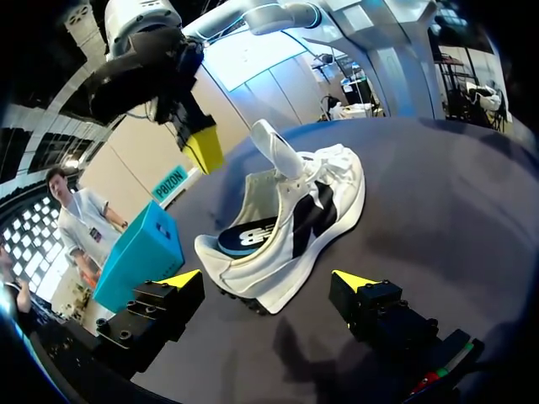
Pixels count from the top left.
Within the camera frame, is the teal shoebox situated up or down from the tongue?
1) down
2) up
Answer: 1
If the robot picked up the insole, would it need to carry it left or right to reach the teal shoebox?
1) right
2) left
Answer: 2
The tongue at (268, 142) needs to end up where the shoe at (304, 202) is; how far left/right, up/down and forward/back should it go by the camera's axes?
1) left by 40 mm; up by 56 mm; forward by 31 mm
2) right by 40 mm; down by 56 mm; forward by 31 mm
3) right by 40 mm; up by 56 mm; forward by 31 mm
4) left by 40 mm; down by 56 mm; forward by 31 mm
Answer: 2
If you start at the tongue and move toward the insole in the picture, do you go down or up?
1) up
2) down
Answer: 2
